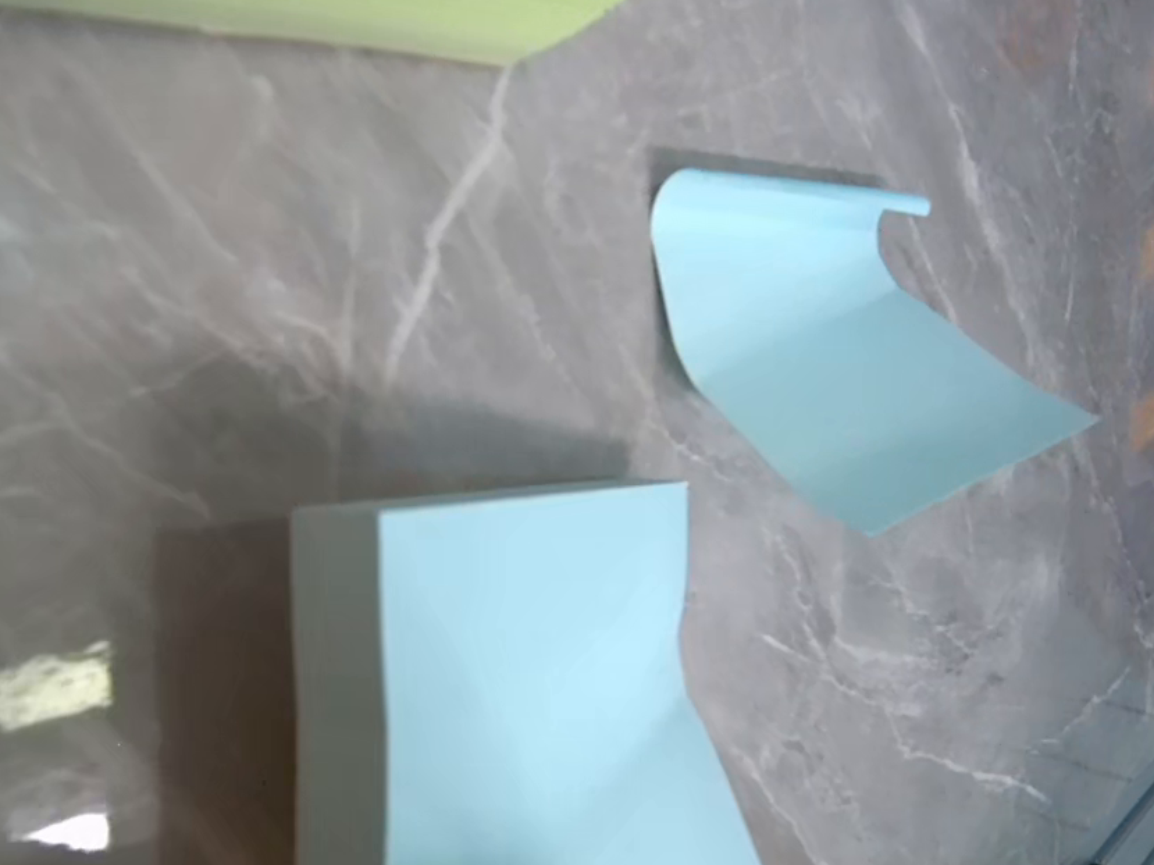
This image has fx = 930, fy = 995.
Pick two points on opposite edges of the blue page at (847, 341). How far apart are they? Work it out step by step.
True size: about 6.3 cm
Edges: (719, 172), (960, 489)
Size in pixels = sqrt((960 - 719)^2 + (489 - 172)^2) = 398 px
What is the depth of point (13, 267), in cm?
8.9
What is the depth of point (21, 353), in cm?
9.0
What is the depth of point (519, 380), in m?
0.13
